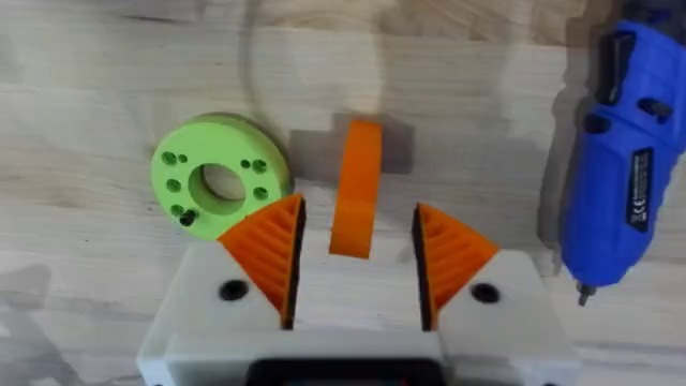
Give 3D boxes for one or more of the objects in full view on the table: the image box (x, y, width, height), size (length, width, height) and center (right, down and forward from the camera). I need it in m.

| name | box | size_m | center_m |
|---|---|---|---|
| orange plastic block | [329, 120, 53, 138] | [0.042, 0.019, 0.088] | [0.009, -0.010, 0.215] |
| green plastic ring | [151, 114, 139, 126] | [0.088, 0.070, 0.024] | [-0.082, -0.014, 0.258] |

